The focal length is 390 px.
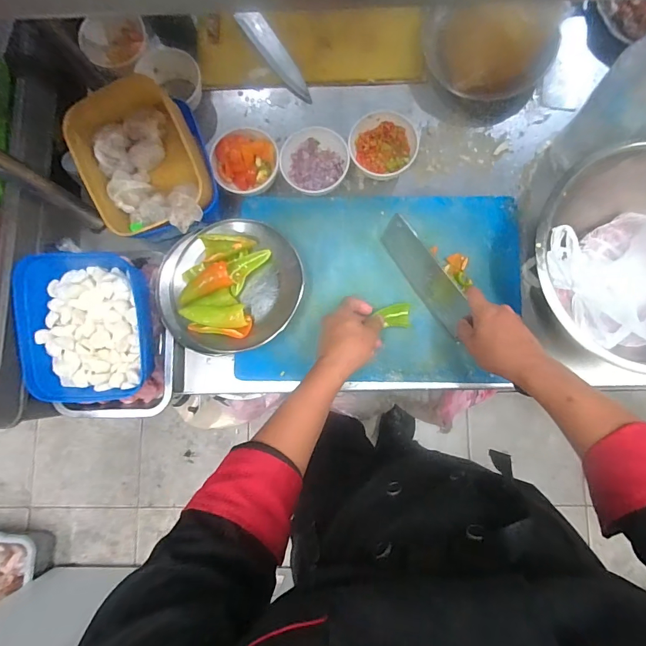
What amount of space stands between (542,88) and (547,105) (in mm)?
29

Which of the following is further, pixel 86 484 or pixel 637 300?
pixel 86 484

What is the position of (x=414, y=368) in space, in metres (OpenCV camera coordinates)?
(0.143, 0.072, 0.600)

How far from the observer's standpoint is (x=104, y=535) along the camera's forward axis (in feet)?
5.240

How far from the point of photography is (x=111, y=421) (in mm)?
1536

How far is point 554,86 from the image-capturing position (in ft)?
2.108

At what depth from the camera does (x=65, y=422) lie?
1.521 meters

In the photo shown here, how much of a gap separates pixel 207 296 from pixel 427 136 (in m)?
0.449

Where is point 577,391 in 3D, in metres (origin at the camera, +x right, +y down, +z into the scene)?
(0.265, 0.072, 0.388)

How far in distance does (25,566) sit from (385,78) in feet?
5.611

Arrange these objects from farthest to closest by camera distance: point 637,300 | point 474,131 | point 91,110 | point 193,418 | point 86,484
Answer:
point 86,484 → point 193,418 → point 474,131 → point 91,110 → point 637,300

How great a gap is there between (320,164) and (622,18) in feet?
1.882

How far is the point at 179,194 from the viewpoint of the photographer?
0.589 meters

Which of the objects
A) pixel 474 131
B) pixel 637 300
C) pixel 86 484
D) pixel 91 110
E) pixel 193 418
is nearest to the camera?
pixel 637 300

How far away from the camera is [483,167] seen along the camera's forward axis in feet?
2.116

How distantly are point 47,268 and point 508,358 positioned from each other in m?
0.639

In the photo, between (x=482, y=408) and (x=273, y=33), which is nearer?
(x=273, y=33)

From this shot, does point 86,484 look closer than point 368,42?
No

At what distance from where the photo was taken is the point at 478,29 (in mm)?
622

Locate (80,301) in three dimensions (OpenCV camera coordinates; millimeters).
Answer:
(-348, -30, 597)

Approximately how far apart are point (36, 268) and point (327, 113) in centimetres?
50.6

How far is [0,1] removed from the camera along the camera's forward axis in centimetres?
60.2

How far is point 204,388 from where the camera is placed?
0.688 m
